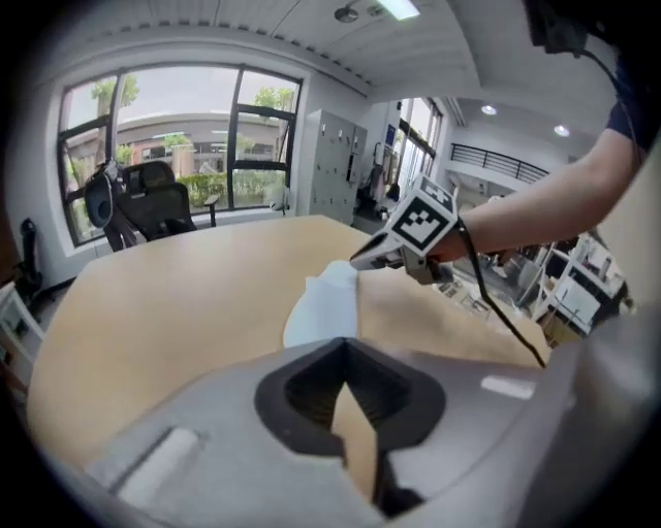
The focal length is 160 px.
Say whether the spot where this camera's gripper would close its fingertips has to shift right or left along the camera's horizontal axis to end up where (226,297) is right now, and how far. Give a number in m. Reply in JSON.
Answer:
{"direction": "left", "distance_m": 0.186}

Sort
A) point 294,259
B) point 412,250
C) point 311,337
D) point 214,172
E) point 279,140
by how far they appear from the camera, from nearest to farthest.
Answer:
point 311,337, point 412,250, point 294,259, point 214,172, point 279,140

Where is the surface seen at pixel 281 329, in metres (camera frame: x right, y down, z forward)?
(-0.073, 0.092, 0.192)

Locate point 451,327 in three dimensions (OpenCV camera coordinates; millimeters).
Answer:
(205, 118, 227)

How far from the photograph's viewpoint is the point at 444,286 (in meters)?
0.33

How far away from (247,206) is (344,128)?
1.81 m

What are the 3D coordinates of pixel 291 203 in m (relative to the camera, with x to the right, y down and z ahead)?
(-0.710, -0.925, 2.354)

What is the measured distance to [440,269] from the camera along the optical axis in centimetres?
22.9

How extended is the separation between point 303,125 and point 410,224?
8.287 ft

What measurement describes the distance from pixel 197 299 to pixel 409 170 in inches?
220.31

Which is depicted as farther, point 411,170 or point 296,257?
point 411,170

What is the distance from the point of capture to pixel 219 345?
0.491ft

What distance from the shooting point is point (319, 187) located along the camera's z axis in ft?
6.50

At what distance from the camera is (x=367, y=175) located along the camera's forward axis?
2807 millimetres

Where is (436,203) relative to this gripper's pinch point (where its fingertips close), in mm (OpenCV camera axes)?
(102, -117, 38)

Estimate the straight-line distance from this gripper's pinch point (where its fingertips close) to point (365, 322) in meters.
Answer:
0.13

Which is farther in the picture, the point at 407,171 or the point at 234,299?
the point at 407,171

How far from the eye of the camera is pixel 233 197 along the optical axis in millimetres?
1933

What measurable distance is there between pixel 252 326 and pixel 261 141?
262.5 centimetres

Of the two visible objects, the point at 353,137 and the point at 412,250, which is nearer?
the point at 412,250

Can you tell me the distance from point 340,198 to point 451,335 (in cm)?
234.7

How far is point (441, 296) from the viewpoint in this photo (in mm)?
304

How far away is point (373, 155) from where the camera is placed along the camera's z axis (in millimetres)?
2699

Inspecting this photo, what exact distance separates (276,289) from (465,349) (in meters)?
0.33

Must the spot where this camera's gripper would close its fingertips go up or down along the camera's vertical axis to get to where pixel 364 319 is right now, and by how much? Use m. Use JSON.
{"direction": "down", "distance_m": 0.037}

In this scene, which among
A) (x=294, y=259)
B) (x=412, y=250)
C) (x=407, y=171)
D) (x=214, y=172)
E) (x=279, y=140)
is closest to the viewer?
(x=412, y=250)

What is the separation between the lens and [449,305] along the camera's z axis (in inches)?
10.94
